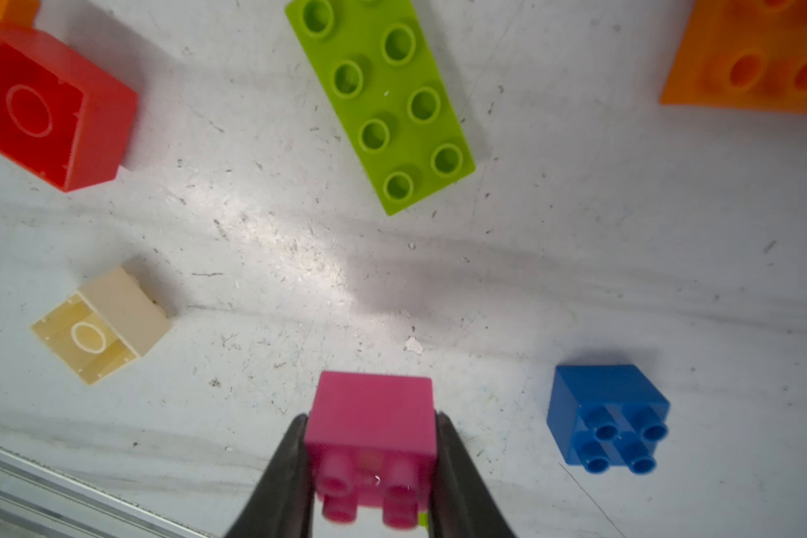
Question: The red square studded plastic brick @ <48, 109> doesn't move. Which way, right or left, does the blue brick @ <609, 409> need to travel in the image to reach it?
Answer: left

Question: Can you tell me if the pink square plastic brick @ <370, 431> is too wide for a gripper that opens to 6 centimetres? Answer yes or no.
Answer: No.

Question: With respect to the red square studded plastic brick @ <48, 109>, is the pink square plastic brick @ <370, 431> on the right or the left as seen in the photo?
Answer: right

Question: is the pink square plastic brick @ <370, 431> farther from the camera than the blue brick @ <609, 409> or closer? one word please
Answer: closer

